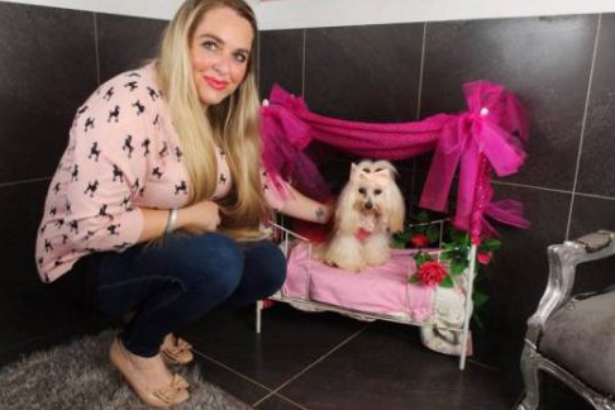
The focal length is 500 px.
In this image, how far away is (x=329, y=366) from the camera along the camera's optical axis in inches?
64.1

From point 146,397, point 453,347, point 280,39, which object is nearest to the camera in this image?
point 146,397

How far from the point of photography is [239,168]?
1416 millimetres

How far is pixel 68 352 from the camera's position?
1620mm

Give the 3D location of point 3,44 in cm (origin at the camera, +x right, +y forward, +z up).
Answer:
(-91, 142, 48)

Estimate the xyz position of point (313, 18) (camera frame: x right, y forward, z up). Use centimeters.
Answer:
(2, 202, 77)

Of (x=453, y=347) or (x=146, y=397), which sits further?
(x=453, y=347)

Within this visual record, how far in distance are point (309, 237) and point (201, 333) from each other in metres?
0.52

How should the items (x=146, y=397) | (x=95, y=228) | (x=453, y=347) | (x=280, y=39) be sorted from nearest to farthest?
(x=95, y=228), (x=146, y=397), (x=453, y=347), (x=280, y=39)

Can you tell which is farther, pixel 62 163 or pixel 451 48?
pixel 451 48

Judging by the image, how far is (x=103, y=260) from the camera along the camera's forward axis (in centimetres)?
126

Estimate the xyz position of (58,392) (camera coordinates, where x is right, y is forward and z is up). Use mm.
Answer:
(-716, 1414, -540)

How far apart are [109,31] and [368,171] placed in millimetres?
1018

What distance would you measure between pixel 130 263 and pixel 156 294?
0.11m

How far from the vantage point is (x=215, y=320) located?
6.23ft

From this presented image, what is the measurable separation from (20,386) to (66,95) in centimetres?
91

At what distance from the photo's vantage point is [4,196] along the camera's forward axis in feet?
4.95

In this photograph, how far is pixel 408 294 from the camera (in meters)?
1.57

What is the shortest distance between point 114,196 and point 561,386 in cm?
143

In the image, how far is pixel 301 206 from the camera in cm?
163

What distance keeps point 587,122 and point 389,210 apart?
0.64 m

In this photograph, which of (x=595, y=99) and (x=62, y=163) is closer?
(x=62, y=163)

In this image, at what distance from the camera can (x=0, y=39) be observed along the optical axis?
1415 millimetres
